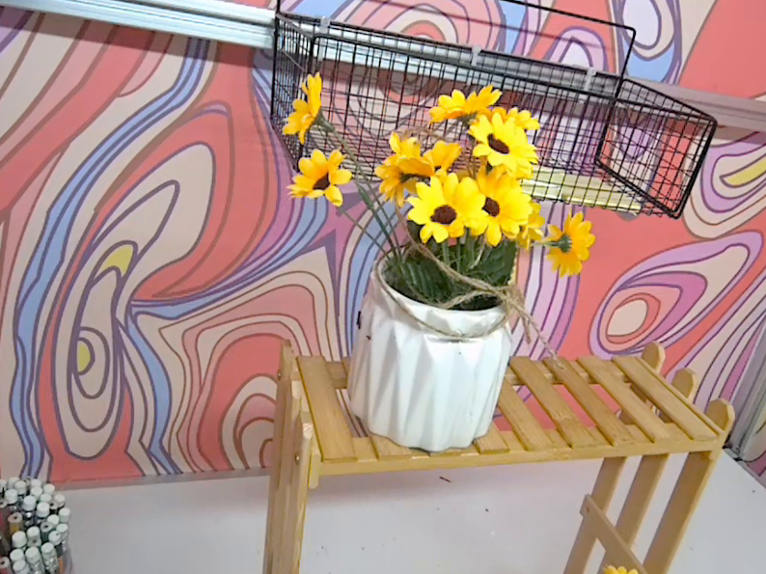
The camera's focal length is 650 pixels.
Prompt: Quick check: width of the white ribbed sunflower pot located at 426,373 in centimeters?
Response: 8.5 cm

